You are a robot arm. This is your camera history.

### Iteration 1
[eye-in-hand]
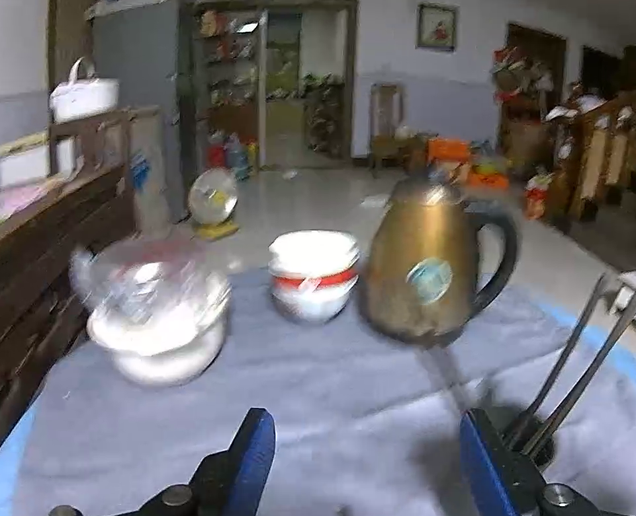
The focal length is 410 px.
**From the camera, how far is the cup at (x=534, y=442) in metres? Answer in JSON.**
{"answer_m": 0.26}

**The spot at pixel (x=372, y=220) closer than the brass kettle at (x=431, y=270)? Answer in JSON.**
{"answer": false}

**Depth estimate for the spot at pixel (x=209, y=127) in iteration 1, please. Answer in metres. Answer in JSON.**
{"answer_m": 4.21}


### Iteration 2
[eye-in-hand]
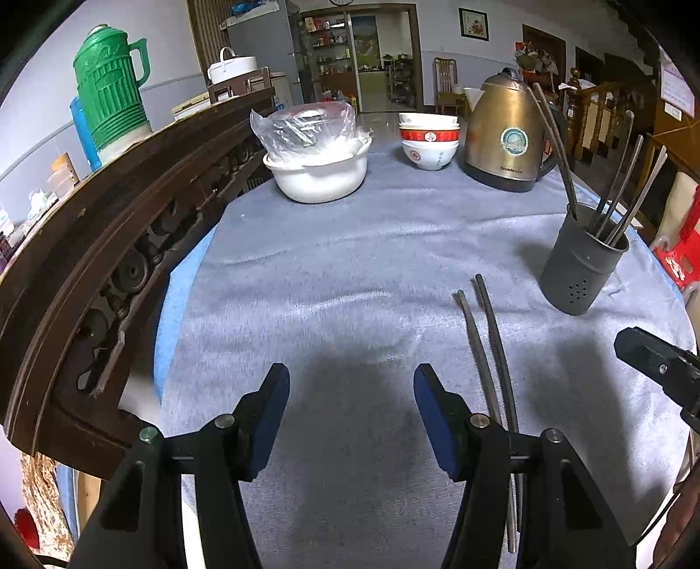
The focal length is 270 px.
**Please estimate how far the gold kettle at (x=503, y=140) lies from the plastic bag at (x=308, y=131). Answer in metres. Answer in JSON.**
{"answer_m": 0.32}


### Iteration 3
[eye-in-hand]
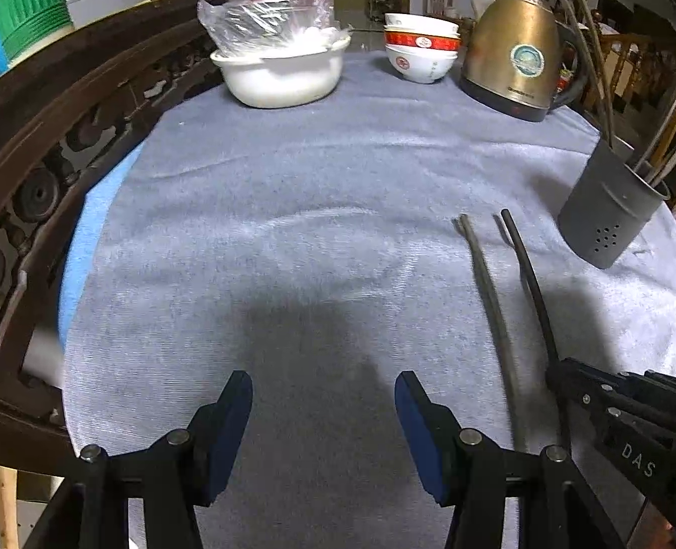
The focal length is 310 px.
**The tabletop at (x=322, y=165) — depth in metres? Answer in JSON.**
{"answer_m": 0.27}

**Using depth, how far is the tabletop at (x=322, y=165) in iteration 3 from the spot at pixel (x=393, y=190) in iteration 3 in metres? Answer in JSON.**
{"answer_m": 0.07}

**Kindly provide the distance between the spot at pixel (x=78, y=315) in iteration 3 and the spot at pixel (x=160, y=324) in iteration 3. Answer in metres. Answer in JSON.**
{"answer_m": 0.09}


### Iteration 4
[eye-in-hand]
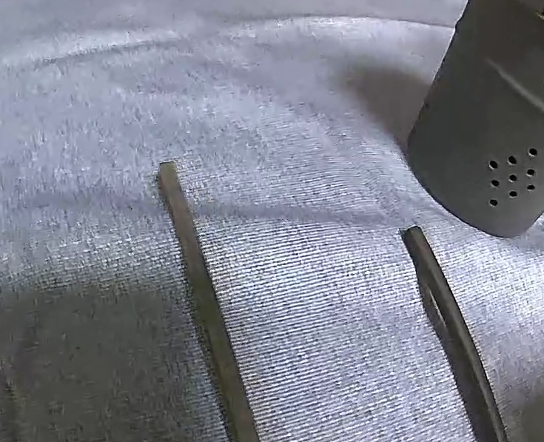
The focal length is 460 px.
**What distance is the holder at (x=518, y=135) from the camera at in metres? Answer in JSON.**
{"answer_m": 0.16}

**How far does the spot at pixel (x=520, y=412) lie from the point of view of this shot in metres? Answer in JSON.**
{"answer_m": 0.14}

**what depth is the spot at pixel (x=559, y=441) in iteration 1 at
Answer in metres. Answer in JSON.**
{"answer_m": 0.35}


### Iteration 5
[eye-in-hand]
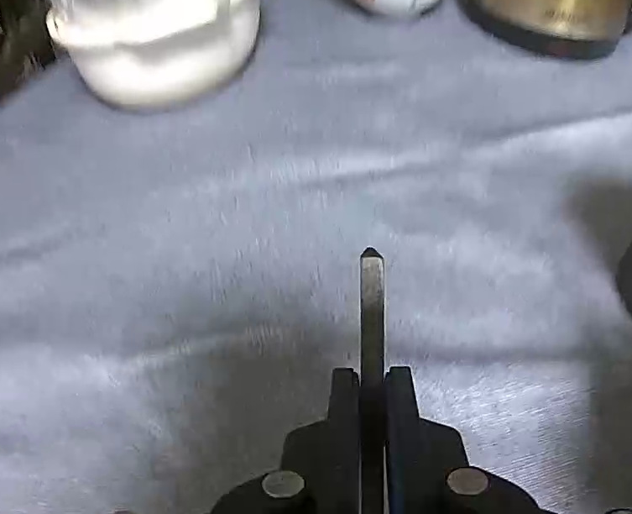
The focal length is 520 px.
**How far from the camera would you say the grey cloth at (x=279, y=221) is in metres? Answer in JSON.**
{"answer_m": 0.30}

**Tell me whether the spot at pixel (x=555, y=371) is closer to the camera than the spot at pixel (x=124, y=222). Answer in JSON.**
{"answer": true}

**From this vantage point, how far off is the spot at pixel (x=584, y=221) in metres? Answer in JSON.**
{"answer_m": 0.28}

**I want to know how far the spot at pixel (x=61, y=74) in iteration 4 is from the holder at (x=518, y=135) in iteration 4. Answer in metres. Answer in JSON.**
{"answer_m": 0.21}

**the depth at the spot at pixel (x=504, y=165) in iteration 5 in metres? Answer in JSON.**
{"answer_m": 0.32}

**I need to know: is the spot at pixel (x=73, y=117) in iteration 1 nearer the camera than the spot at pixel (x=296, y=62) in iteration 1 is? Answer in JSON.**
{"answer": true}

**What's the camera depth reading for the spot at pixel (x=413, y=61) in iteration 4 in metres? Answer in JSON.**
{"answer_m": 0.29}

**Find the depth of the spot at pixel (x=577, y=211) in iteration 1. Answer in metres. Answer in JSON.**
{"answer_m": 2.77}

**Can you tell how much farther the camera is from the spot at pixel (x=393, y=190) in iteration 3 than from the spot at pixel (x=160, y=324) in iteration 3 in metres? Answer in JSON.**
{"answer_m": 0.07}

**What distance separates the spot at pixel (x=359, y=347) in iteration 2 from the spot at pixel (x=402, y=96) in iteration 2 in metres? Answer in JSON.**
{"answer_m": 5.16}

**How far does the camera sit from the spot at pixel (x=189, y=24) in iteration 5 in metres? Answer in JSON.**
{"answer_m": 0.31}

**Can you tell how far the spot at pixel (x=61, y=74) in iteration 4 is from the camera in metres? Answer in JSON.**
{"answer_m": 0.21}

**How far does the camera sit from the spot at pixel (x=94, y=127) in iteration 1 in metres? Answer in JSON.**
{"answer_m": 1.36}

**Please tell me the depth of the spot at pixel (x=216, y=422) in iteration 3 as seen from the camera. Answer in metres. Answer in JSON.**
{"answer_m": 0.08}

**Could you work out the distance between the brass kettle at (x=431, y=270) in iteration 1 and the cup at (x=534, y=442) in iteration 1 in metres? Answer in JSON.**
{"answer_m": 0.27}

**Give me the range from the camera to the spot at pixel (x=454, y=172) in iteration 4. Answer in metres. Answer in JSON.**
{"answer_m": 0.19}

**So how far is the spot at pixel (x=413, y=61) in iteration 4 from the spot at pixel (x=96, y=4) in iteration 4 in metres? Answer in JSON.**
{"answer_m": 0.21}

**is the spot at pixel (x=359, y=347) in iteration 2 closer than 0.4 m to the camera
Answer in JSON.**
{"answer": true}

